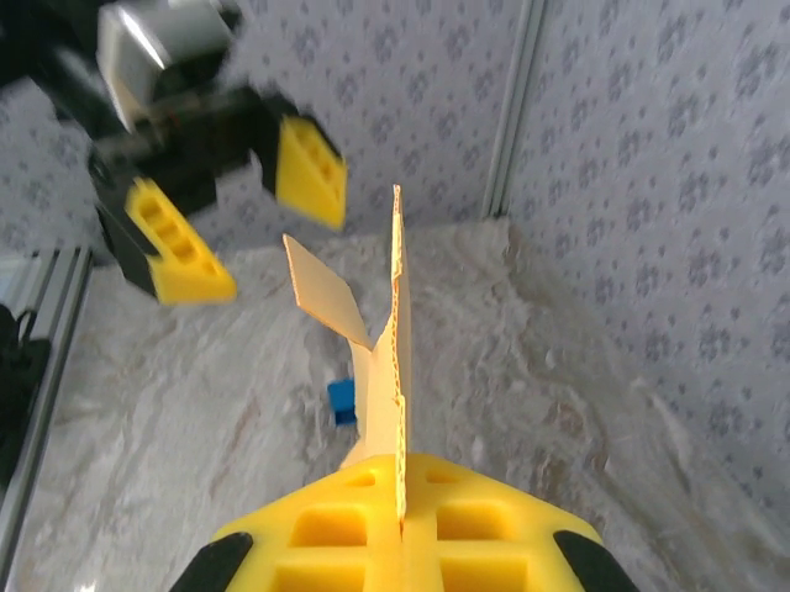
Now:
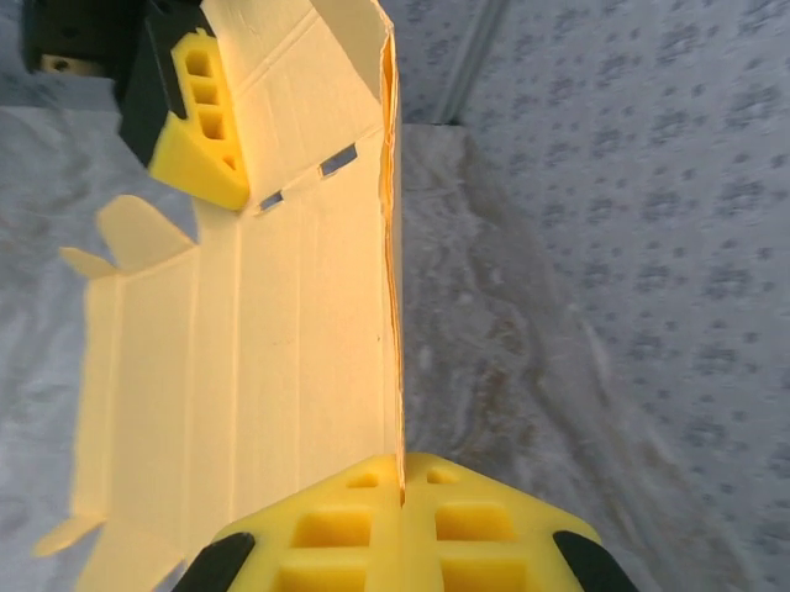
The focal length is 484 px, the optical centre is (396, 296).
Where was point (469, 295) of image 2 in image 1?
[522, 382]
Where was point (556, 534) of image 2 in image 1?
on the gripper
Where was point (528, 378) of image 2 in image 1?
[592, 463]
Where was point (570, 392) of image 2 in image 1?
[643, 477]
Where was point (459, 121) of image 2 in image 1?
[504, 212]
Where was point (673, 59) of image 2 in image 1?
[682, 129]
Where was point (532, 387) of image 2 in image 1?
[597, 474]
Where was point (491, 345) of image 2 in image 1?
[549, 432]
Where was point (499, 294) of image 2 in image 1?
[554, 377]
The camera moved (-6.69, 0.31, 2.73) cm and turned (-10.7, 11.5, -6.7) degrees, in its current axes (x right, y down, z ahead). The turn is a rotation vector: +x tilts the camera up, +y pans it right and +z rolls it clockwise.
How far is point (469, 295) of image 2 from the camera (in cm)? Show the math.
Match in image 1: (522, 382)
Lens distortion: small
With the camera's turn undone = (522, 382) rotated by (10.7, -11.5, 6.7) degrees = (416, 297)
Shift in x = 416 - 469 = -53 px
Pixels from centre = 416 - 396 = 20 px
Depth = (focal length * move right - pixels from centre * move ahead) / shift = (484 * (-6.69) - 20 * 2.73) / (-53) = (-3237.96 - 54.6) / (-53) = -3292.56 / (-53) = 62.1 cm
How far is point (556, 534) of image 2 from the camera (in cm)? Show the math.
Match in image 1: it moves with the camera, so can't triangulate
Depth by eye ~ 6.2 cm
